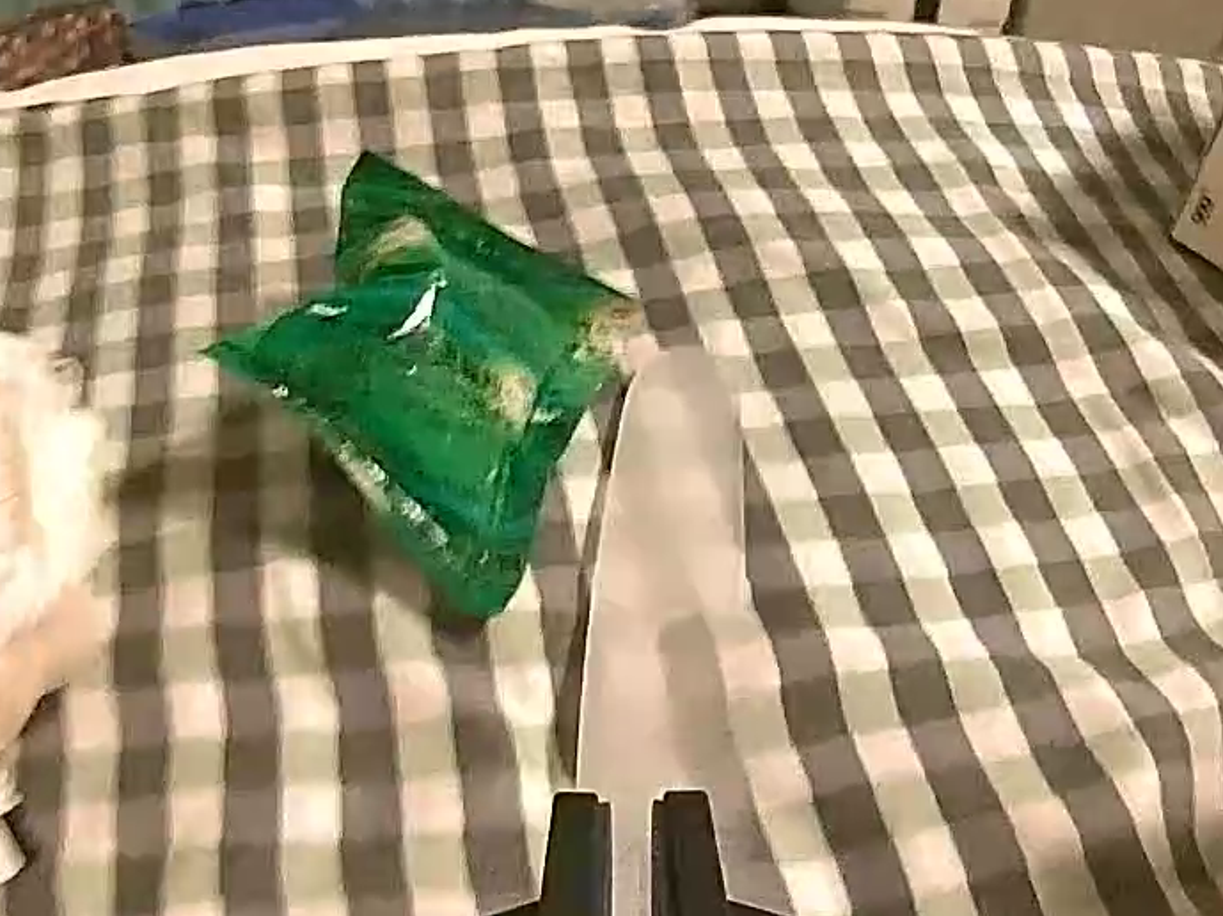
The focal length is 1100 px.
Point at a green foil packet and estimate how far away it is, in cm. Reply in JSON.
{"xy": [457, 354], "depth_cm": 18.3}
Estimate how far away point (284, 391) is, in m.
0.168
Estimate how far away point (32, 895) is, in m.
0.141
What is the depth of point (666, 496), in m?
0.194
